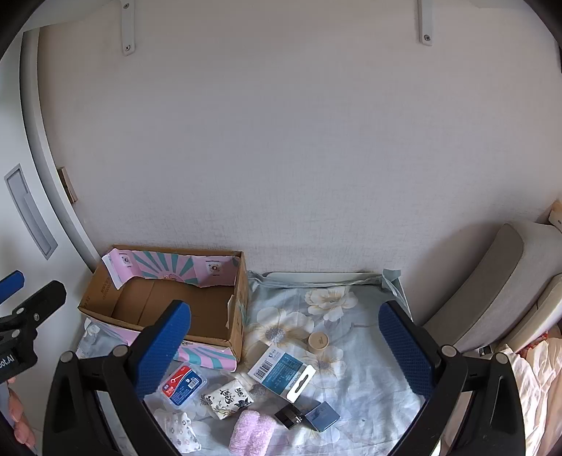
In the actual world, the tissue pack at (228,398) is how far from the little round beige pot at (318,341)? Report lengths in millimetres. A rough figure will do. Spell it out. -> One hundred sixty-five millimetres
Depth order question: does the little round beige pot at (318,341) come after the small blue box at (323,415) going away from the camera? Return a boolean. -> True
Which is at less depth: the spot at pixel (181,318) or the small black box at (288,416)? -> The spot at pixel (181,318)
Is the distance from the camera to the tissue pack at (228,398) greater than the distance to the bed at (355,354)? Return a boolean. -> False
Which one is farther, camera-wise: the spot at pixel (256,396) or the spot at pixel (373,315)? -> The spot at pixel (373,315)
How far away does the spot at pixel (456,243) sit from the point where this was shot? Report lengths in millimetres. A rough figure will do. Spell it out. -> Three hundred fifty-one millimetres
